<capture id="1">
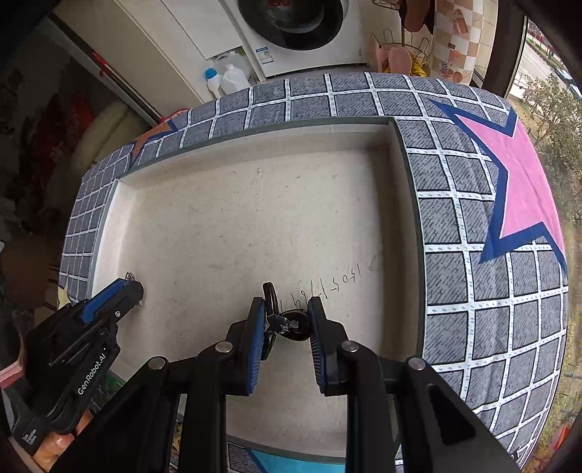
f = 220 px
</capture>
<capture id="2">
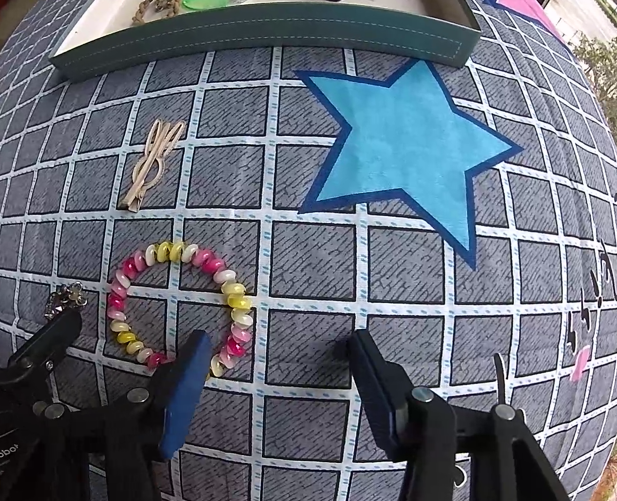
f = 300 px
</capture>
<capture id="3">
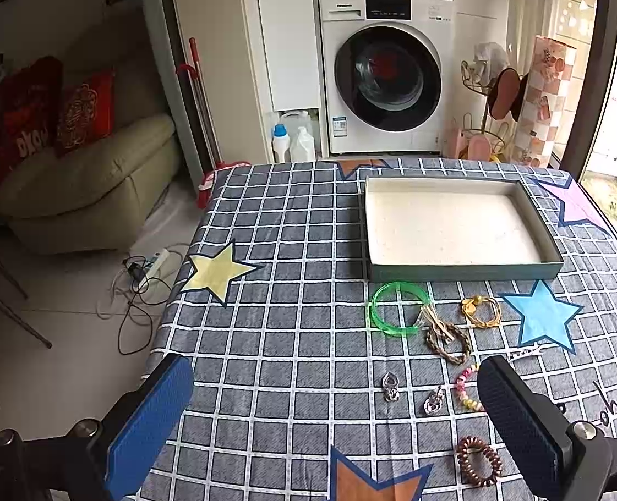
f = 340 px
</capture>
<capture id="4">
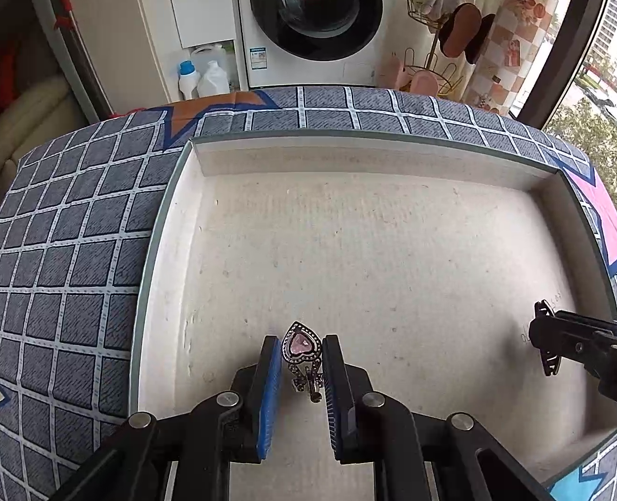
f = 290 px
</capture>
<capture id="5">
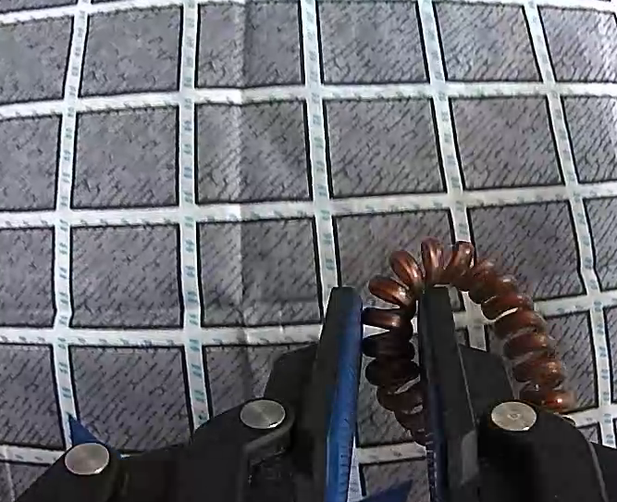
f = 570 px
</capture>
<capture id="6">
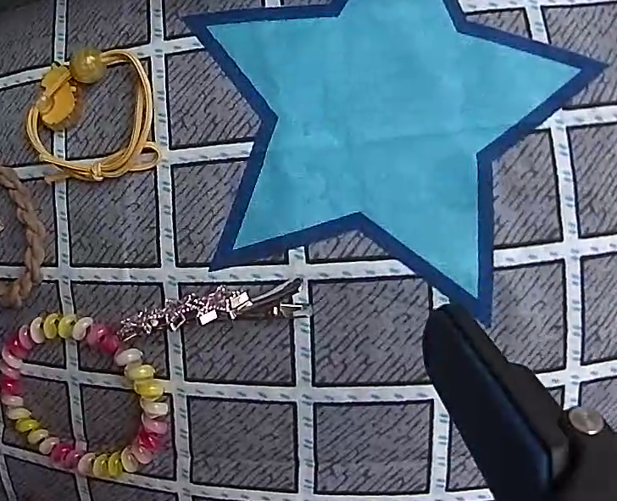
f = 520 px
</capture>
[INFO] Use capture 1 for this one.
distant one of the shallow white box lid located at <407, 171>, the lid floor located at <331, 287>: The lid floor
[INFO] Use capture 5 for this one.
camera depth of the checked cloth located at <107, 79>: 184 mm
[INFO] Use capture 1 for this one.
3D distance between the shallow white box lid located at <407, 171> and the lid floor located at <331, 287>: 83 mm
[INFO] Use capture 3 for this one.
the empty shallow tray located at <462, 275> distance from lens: 418 mm
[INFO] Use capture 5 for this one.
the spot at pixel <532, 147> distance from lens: 183 mm
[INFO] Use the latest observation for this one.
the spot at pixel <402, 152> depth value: 154 mm
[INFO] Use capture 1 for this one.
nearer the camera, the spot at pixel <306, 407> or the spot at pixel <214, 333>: The spot at pixel <306, 407>
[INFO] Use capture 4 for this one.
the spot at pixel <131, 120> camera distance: 226 mm
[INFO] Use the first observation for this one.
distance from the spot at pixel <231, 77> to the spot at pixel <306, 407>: 1260 mm
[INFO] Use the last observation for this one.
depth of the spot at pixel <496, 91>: 148 mm
